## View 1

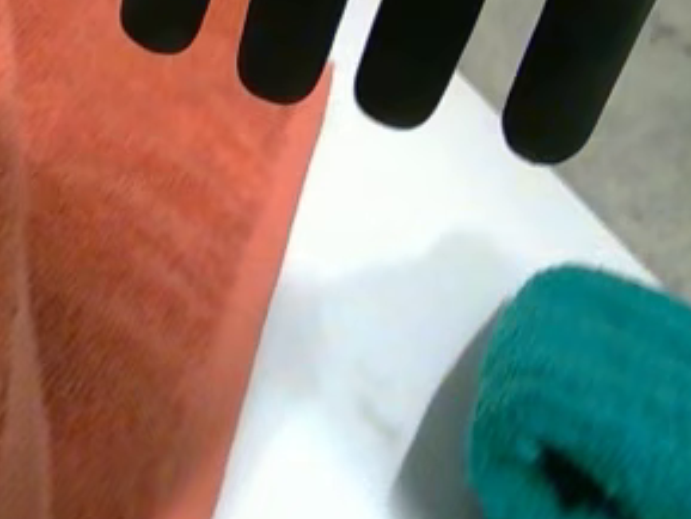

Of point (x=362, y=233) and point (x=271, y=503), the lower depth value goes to point (x=271, y=503).
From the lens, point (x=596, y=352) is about 29.8 cm away.
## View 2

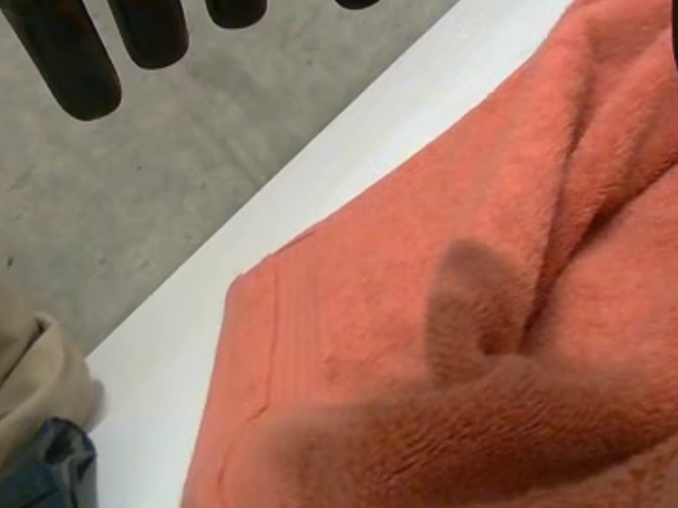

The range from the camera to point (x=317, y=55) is 71.7 cm.
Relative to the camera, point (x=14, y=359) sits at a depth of 46.5 cm.
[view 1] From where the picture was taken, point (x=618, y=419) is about 24.3 cm away.
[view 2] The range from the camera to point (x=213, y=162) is 68.1 cm.
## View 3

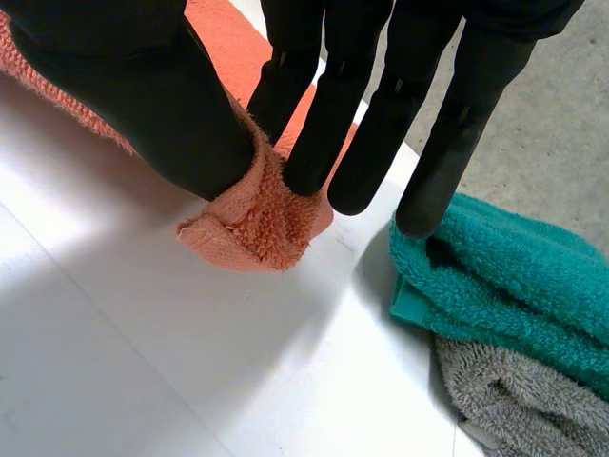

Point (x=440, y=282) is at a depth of 18.9 cm.
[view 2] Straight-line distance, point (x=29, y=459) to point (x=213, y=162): 36.9 cm.
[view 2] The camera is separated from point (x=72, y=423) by 44.9 cm.
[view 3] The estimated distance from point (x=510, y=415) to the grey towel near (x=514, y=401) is 0.8 cm.
